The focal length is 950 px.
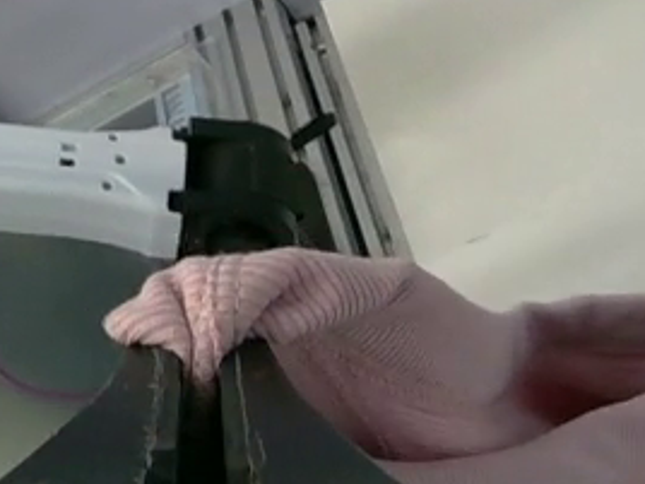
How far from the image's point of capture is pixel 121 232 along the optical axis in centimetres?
52.9

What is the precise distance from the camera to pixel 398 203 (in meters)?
0.65

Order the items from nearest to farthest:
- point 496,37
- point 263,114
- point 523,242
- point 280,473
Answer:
point 280,473, point 523,242, point 496,37, point 263,114

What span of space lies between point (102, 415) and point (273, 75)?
0.69 meters

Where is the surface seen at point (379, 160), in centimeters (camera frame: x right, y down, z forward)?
(3.9, -5.9, 67.8)

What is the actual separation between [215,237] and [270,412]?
428mm

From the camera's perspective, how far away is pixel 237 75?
785 millimetres

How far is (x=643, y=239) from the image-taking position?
0.56m

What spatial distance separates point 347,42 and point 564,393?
0.55 metres

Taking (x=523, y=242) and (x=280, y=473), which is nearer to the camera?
(x=280, y=473)

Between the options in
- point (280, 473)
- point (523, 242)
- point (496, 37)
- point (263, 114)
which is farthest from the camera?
point (263, 114)

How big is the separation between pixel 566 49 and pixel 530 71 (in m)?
0.03

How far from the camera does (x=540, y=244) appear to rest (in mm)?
589

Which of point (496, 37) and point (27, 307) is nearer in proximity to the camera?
point (496, 37)

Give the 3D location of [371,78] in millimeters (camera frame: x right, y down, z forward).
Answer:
(36, -125, 721)

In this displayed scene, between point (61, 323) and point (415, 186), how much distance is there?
0.977 ft

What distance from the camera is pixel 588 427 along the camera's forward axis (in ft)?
0.77

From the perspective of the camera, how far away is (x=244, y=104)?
0.76 metres

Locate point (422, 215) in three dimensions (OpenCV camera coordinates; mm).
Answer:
(65, -18, 637)

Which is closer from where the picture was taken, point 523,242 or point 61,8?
point 523,242

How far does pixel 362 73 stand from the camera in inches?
28.59

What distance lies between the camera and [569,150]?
0.61 meters
